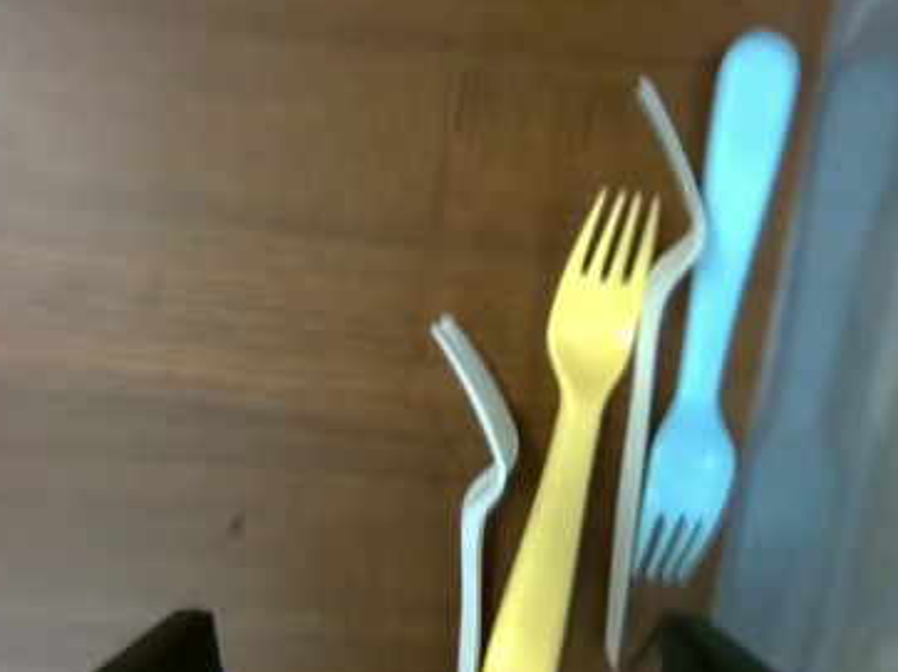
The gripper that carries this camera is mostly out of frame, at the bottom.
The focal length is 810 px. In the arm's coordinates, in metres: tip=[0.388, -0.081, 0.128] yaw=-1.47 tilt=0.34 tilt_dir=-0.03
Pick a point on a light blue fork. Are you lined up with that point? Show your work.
Light blue fork: at (760, 73)
Spot straight below the gripper: (418, 419)
Error right in the picture ≈ 0.091 m
Error up in the picture ≈ 0.098 m
Picture right, in the arm's axes = (cos(yaw), sin(yaw)) = (cos(-1.47), sin(-1.47)) = (0.101, -0.995)
Picture up, in the arm's axes = (-sin(yaw), cos(yaw)) = (0.995, 0.101)
Move = error right * picture right + error up * picture up = 0.091 * (0.101, -0.995) + 0.098 * (0.995, 0.101) = (0.107, -0.081) m
Target = tip + move = (0.388, -0.081) + (0.107, -0.081) = (0.495, -0.162) m
Distance to move = sqrt(0.107^2 + (-0.081)^2) = 0.134 m
Lined up (within 0.02 m)? 0.134 >= 0.02, so no
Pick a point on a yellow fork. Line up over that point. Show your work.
Yellow fork: at (596, 311)
Spot straight below the gripper: (418, 419)
Error right in the picture ≈ 0.049 m
Error up in the picture ≈ 0.032 m
Picture right, in the arm's axes = (cos(yaw), sin(yaw)) = (cos(-1.47), sin(-1.47)) = (0.101, -0.995)
Picture up, in the arm's axes = (-sin(yaw), cos(yaw)) = (0.995, 0.101)
Move = error right * picture right + error up * picture up = 0.049 * (0.101, -0.995) + 0.032 * (0.995, 0.101) = (0.037, -0.046) m
Target = tip + move = (0.388, -0.081) + (0.037, -0.046) = (0.425, -0.127) m
Distance to move = sqrt(0.037^2 + (-0.046)^2) = 0.059 m
Already lined up (within 0.02 m)? 0.059 >= 0.02, so no
